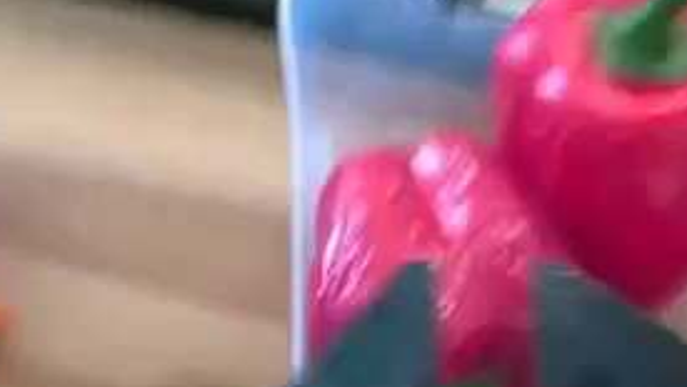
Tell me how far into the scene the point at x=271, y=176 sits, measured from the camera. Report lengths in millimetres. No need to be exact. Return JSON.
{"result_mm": 260}

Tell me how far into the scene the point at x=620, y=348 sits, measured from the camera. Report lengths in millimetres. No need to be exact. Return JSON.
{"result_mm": 77}

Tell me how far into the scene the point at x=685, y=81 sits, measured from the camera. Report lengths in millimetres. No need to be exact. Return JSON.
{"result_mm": 174}

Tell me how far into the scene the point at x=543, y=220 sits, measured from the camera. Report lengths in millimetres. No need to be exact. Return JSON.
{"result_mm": 186}

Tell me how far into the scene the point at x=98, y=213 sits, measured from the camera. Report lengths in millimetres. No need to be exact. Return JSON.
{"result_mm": 255}

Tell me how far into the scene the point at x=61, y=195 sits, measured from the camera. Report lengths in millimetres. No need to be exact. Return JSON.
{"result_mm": 258}

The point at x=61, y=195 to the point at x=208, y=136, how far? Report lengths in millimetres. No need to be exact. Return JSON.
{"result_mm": 48}

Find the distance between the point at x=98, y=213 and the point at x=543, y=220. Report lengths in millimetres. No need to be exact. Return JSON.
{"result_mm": 138}

